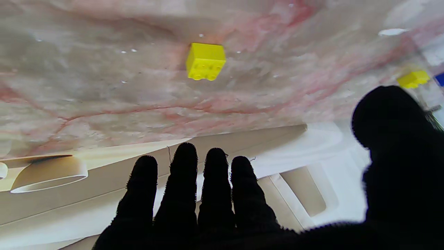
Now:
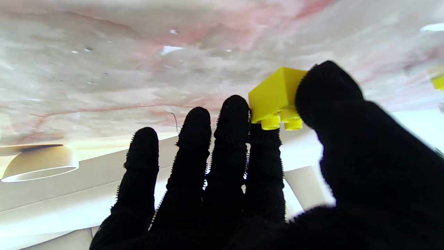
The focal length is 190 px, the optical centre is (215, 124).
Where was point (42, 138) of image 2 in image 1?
[55, 147]
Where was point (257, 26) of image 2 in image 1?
[261, 31]
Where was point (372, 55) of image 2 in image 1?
[346, 56]
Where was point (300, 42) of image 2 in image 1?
[292, 45]
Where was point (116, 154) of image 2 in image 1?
[125, 161]
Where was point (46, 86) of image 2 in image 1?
[86, 85]
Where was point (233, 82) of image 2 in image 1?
[239, 82]
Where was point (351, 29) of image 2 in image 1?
[328, 34]
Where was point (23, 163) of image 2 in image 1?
[32, 174]
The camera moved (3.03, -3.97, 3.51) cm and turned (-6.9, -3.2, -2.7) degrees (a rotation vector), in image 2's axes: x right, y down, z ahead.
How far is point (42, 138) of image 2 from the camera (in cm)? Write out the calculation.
Same point in image 1: (55, 147)
Lens distortion: small
With the camera's turn undone = (55, 147) rotated by (6.9, 3.2, 2.7) degrees = (73, 117)
Parallax in x = 73 - 42 = 31 px
Pixels from centre = 73 - 215 = -142 px
Depth = (focal length · move right - pixels from centre · move ahead) / parallax = (190 · 3.03 - (-142) · 3.51) / 31 = (575.7 - (-498.42)) / 31 = 1074.12 / 31 = 34.6 cm
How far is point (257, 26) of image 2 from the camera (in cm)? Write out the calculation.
Same point in image 1: (261, 31)
Lens distortion: small
With the camera's turn undone = (261, 31) rotated by (6.9, 3.2, 2.7) degrees = (281, 2)
Parallax in x = 281 - 257 = 24 px
Pixels from centre = 281 - 215 = 66 px
Depth = (focal length · move right - pixels from centre · move ahead) / parallax = (190 · 3.03 - 66 · 3.51) / 24 = (575.7 - 231.66) / 24 = 344.04 / 24 = 14.3 cm
